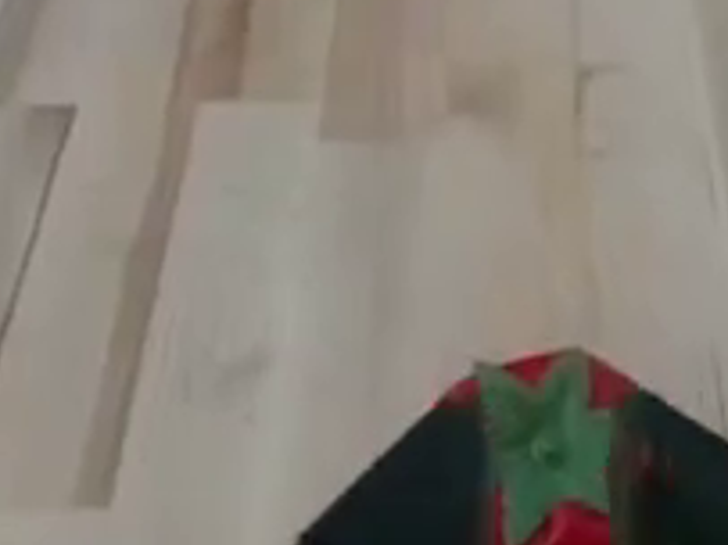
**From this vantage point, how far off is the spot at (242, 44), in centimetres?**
roughly 42.9 cm

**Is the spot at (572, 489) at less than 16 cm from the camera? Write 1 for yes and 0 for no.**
0

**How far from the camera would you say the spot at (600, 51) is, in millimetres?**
roughly 409 mm

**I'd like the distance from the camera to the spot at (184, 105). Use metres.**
roughly 0.413 m

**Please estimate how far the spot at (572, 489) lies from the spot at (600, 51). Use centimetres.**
roughly 21.2 cm

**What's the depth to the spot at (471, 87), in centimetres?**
roughly 40.4 cm

